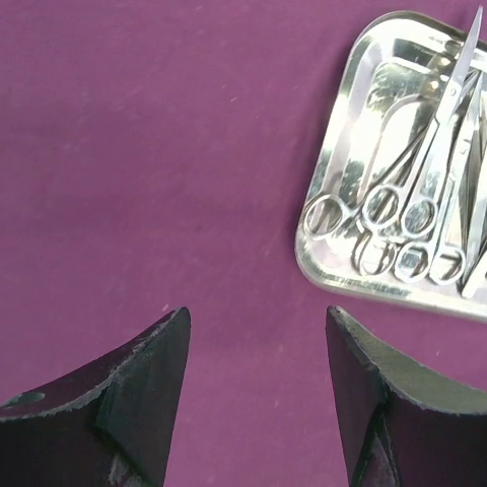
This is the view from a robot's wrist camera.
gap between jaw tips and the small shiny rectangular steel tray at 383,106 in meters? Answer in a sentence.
The small shiny rectangular steel tray at 383,106 lies roughly 0.154 metres from the fingertips.
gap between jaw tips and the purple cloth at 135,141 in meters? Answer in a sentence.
The purple cloth at 135,141 lies roughly 0.126 metres from the fingertips.
